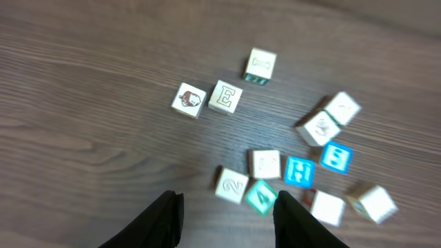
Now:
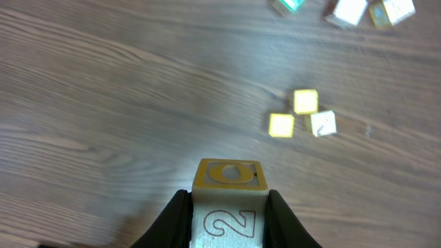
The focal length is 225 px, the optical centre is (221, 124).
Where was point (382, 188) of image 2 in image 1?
out of view
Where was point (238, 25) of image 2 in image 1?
[205, 220]
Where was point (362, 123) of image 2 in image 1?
out of view
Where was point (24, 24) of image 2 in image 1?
out of view
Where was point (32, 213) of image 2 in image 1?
out of view
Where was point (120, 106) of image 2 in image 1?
out of view
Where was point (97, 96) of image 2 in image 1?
out of view
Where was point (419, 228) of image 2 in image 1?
out of view
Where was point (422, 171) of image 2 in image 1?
out of view
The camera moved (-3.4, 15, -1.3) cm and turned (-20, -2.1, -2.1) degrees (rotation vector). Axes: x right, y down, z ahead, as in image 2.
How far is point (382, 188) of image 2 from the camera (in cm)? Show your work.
Same point in image 1: out of view, so can't triangulate
Depth by eye ≈ 36.6 cm
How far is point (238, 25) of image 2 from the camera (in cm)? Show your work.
Same point in image 1: (205, 220)
Lens distortion: small
Corrected for the turn = (205, 220) rotated by (20, 2.1, 2.1) degrees = (212, 136)
Disparity in y = 136 − 25 = 111 px
Pixels from centre = 136 − 124 = 12 px
Depth = (focal length × move down − pixels from centre × move ahead) ÷ disparity = (225 × 15 − 12 × (-1.3)) ÷ 111 = (3375 − (-15.6)) ÷ 111 = 3390.6 ÷ 111 = 30.5 cm
